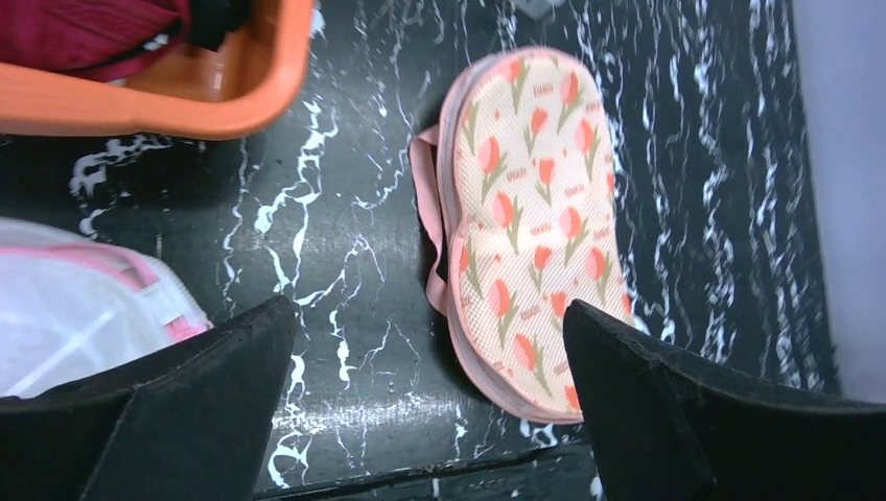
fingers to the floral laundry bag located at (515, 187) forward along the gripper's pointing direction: 21.0 cm.
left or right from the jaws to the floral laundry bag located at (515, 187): Right.
